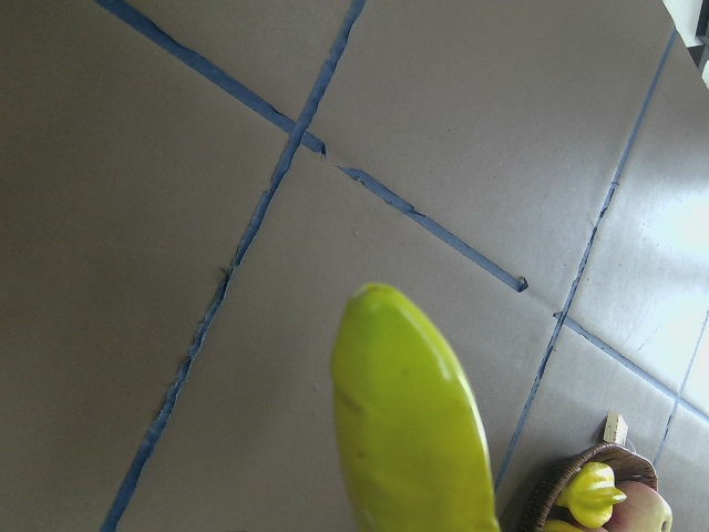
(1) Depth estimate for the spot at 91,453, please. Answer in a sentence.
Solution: Relative to the camera, the spot at 91,453 sits at a depth of 316 mm.
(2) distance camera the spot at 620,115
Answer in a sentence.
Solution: The spot at 620,115 sits 601 mm from the camera.
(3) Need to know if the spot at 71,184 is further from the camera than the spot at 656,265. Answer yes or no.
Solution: No
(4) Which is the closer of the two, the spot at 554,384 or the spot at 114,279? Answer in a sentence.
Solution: Of the spot at 114,279 and the spot at 554,384, the one nearer the lens is the spot at 114,279.
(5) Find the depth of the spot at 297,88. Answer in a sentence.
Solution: Judging by eye, the spot at 297,88 is 357 mm from the camera.
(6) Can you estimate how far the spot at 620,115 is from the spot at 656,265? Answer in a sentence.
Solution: The distance separating the spot at 656,265 and the spot at 620,115 is roughly 234 mm.
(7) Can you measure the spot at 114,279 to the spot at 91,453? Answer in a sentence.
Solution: Measured in 3D, the distance from the spot at 114,279 to the spot at 91,453 is 109 mm.
